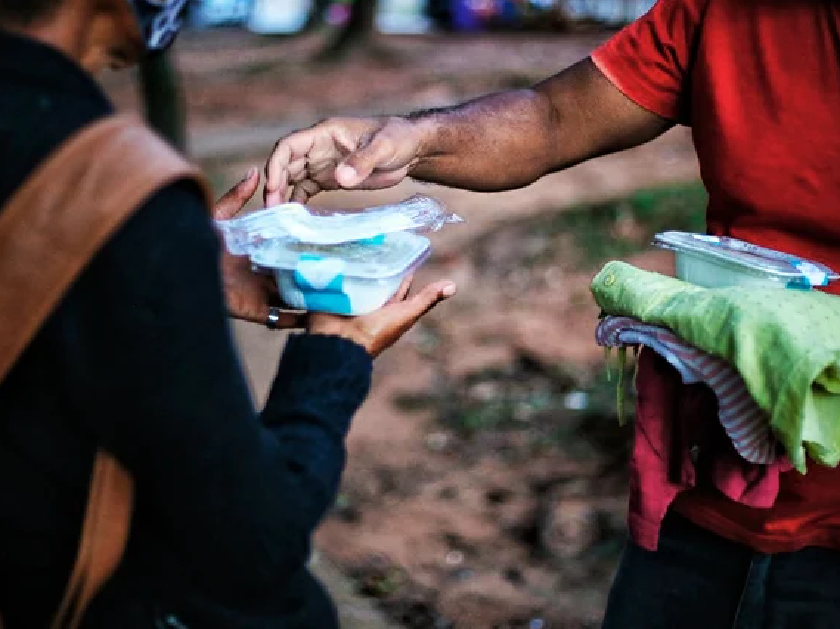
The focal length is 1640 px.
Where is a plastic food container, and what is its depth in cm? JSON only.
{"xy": [740, 263], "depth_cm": 146.5}
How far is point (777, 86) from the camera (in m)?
1.546
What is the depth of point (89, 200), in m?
1.137
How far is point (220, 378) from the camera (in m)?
1.171
